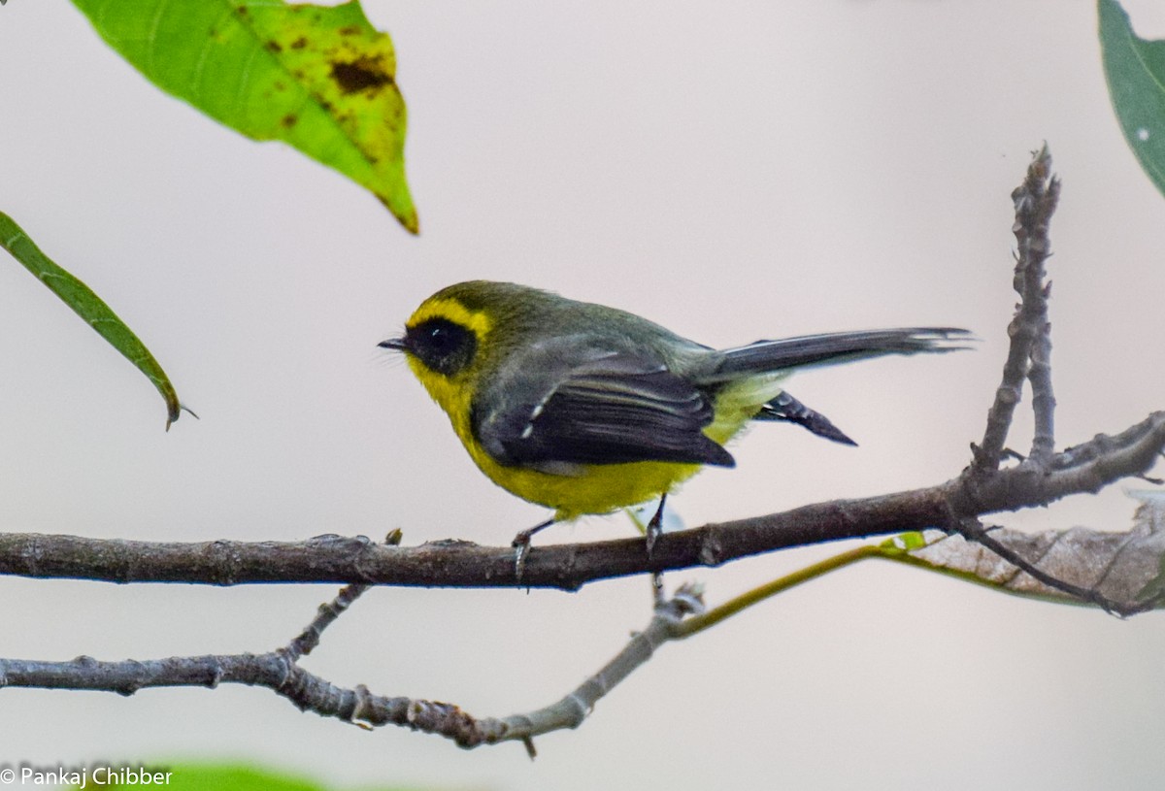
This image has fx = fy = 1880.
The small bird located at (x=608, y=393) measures 4 cm across.
